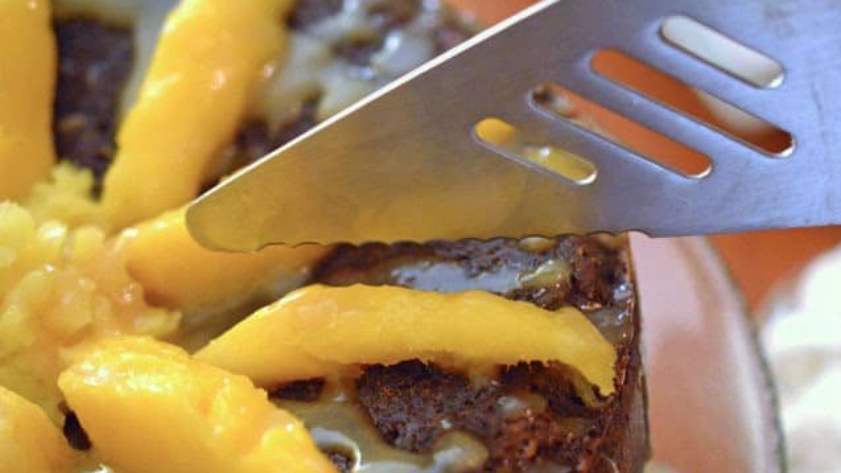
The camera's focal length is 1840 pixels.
Question: Identify whichever of the surface at (362,57) and the surface at (392,430) lies farther from the camera. Format: JSON
Answer: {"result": "surface at (362,57)"}

Question: Tell me how far into the scene the yellow mango slice @ (407,336) sits, measured from the camera. (in inches) Roughly is fine. Format: JSON
Answer: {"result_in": 15}

Question: Measure the surface at (174,233) to the surface at (634,192), straight line. (in inches) Roughly is fine. Format: JSON
Answer: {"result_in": 4}

Question: In this picture, how far from the camera is the surface at (634,192) in inches? Roughly is fine. Format: JSON
Answer: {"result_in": 15}

Question: Estimate how far the surface at (392,430) lies from the surface at (362,57) in the physical scene. (in inches) Roughly is fine. Format: JSON
Answer: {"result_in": 5}

